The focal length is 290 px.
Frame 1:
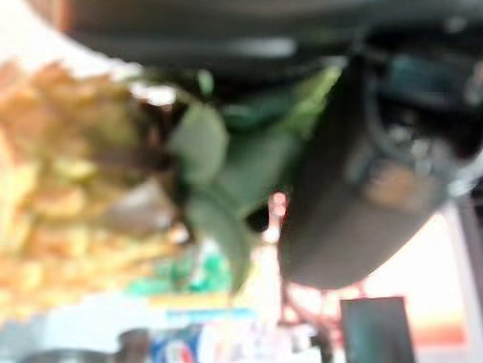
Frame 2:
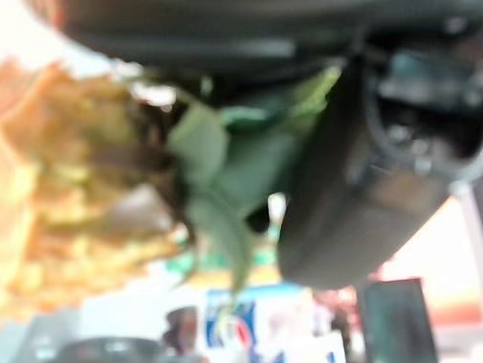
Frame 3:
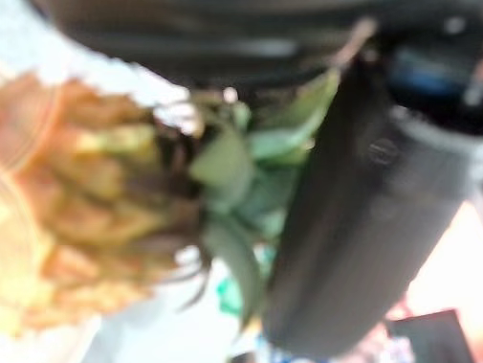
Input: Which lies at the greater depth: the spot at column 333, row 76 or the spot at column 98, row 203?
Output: spot at column 98, row 203
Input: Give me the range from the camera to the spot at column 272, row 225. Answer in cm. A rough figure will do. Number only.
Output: 11
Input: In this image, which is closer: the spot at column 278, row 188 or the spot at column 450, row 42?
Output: spot at column 450, row 42
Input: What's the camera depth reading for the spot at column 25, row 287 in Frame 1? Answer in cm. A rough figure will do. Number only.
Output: 9
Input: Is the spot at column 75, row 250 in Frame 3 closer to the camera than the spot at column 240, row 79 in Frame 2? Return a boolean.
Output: False
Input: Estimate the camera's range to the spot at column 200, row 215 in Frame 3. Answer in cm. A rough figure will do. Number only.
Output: 11
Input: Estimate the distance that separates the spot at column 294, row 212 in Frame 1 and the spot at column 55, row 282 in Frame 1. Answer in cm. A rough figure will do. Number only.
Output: 7
